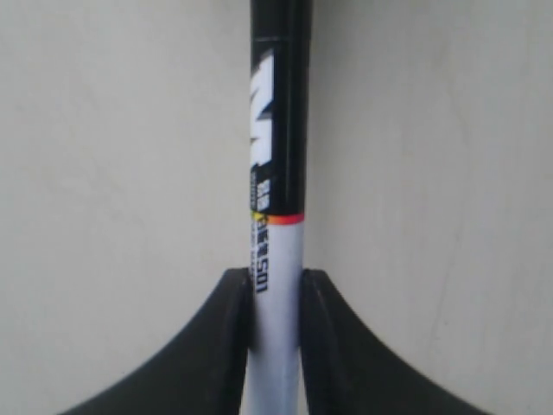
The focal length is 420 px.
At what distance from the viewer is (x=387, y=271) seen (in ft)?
0.510

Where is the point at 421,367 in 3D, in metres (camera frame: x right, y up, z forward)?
(0.058, -0.071, 0.171)

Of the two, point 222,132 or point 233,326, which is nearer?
point 233,326

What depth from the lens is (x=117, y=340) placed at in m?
0.222

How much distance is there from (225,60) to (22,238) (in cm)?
14.2

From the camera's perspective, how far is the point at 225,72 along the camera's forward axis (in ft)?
0.455

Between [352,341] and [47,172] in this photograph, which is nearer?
[352,341]

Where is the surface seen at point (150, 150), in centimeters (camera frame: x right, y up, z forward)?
(-4.7, 1.5, 16.2)

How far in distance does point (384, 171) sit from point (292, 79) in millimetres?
55

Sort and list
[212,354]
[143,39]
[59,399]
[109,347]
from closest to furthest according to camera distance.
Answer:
[212,354] < [143,39] < [109,347] < [59,399]

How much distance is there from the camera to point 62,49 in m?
0.153

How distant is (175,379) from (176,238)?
11.5 cm

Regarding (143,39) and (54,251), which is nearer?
(143,39)

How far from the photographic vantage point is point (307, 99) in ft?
0.335

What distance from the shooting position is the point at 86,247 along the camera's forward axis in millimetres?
197

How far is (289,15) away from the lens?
0.310 feet

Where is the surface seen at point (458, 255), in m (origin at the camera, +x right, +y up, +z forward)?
(0.062, -0.023, 0.144)

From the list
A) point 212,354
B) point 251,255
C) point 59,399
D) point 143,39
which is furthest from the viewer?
point 59,399

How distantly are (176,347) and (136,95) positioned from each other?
10.2 centimetres

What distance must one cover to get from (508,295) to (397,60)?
8.8 centimetres

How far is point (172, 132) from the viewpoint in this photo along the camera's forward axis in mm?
155

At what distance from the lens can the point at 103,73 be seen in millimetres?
152

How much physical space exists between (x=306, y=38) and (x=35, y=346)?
0.796 feet
